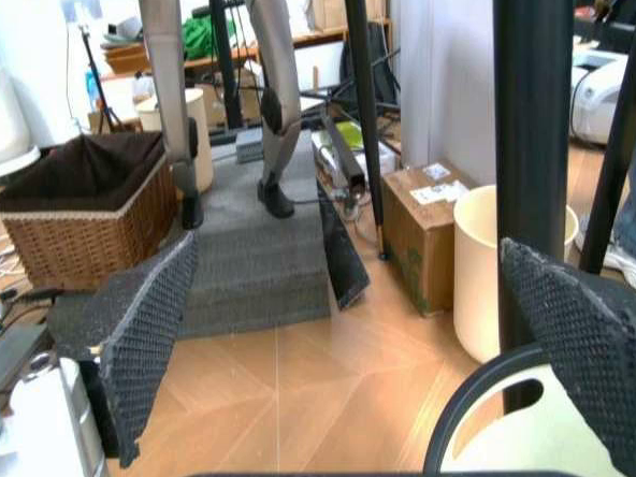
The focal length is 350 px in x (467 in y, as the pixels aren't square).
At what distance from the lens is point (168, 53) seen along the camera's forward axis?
83.7cm

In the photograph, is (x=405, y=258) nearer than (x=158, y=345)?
No

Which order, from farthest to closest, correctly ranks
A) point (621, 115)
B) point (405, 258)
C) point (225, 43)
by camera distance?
point (225, 43) → point (405, 258) → point (621, 115)

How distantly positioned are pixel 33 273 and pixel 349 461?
35.55 inches

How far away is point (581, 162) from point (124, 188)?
5.418 ft

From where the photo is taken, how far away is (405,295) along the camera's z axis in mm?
959

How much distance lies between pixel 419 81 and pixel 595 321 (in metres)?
1.238

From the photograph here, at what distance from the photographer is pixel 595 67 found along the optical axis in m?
1.471

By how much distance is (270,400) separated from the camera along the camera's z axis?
2.545 feet

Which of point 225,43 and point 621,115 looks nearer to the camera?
point 621,115

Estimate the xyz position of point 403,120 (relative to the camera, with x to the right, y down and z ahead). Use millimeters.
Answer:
(347, -360, 1420)

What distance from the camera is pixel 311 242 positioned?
1005 mm

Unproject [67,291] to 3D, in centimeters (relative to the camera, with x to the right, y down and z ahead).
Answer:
(-70.4, 11.2, 95.6)

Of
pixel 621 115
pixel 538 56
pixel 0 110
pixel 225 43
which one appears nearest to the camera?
pixel 538 56

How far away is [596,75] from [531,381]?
1.630 meters

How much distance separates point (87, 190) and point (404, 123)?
3.872ft

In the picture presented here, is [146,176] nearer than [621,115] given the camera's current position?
No

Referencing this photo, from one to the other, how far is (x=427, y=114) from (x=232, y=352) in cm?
85.3

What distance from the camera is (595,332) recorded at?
86 millimetres

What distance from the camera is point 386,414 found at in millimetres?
722

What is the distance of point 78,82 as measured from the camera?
2.268 m

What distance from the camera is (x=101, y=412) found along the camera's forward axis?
7.5 centimetres

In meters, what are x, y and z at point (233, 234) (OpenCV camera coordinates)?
(-0.264, -0.010, 1.084)
